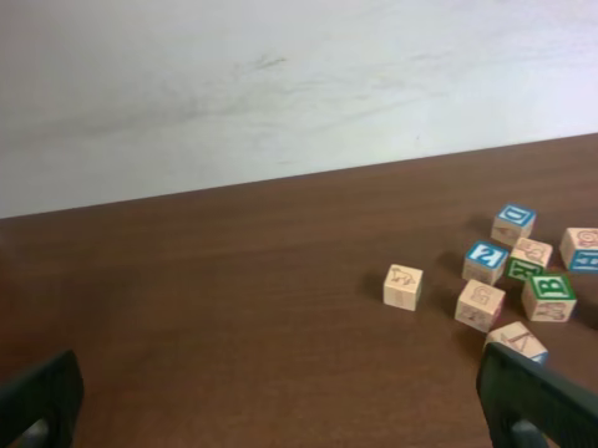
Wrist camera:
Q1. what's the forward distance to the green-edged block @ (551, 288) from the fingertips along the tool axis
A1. about 222 mm

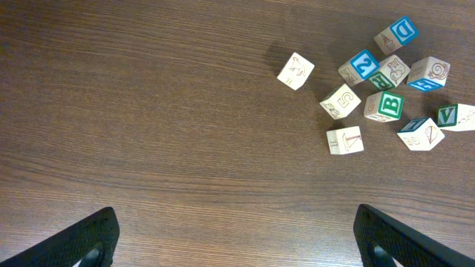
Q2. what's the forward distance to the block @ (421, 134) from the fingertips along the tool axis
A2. about 196 mm

